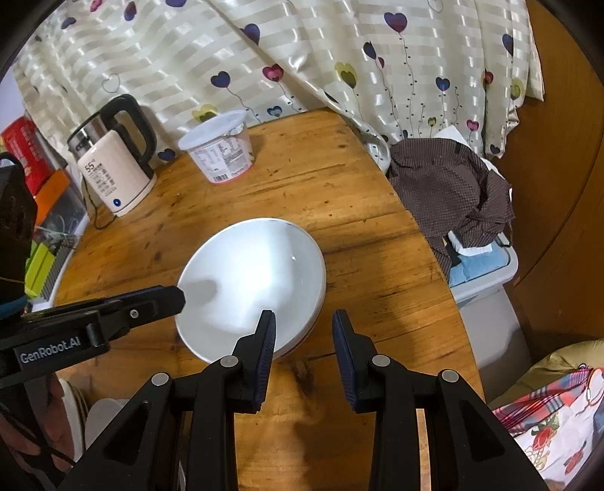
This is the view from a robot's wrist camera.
Query: quick q: the heart-printed curtain at (302,57) under 20cm from the cam? Reply YES or NO.
Result: NO
Query: Please give distance of the heart-printed curtain at (302,57) from the cream electric kettle at (113,170).
Result: About 44.1cm, straight-line.
Query: Which one is closer to the lens, the brown dotted cloth at (449,189) or the cream electric kettle at (113,170), in this image?
Result: the cream electric kettle
Query: Taking 20cm as the threshold, is pixel (298,95) beyond it from the camera? Reply YES or NO.
Result: YES
Query: If I'm looking through this camera, how far away is pixel (315,214)?
Result: The camera is 25.5cm from pixel (315,214).
Query: I'm wondering how far pixel (298,95) is from the brown dotted cloth at (449,189).
Result: roughly 42.8cm
Query: What depth would a depth sensor at the camera report for pixel (115,165)?
Result: 33.6cm or so.
Query: In this picture, how far from the camera is pixel (436,190)?
Result: Pixel (436,190) sits about 47.3cm away.
